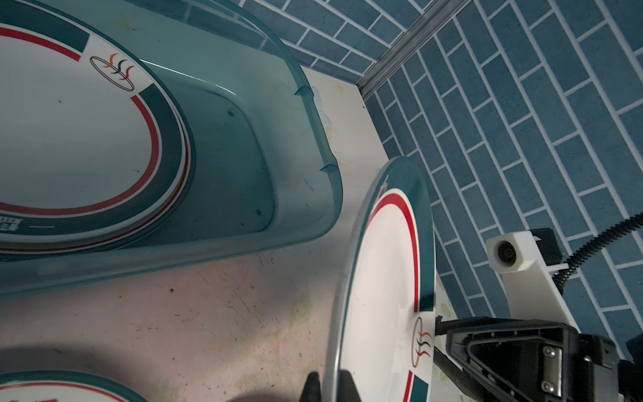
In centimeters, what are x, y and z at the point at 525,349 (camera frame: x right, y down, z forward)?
(14.3, 9.7, 17.1)

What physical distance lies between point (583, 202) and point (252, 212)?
559 mm

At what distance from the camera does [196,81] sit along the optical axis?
332 mm

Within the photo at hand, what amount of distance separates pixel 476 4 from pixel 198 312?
0.684m

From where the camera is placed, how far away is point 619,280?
1.387 ft

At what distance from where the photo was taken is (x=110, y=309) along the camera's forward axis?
0.634 ft

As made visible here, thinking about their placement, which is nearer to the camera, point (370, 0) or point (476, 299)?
point (370, 0)

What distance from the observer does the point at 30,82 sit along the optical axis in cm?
21.1

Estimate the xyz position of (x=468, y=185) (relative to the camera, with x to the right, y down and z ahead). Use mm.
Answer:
(324, -28, 572)

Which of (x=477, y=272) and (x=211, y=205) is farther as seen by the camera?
(x=477, y=272)

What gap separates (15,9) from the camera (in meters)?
0.216

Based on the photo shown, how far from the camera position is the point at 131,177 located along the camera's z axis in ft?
0.736

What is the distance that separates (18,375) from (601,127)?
0.724m

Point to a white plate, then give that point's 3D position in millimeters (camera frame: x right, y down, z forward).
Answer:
(383,291), at (37, 51, 150)

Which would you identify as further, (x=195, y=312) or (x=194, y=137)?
(x=194, y=137)

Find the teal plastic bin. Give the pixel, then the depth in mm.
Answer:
[307,96], 334 mm

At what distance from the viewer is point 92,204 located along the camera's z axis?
200 millimetres

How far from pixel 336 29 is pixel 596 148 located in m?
0.489

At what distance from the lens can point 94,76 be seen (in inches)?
9.49
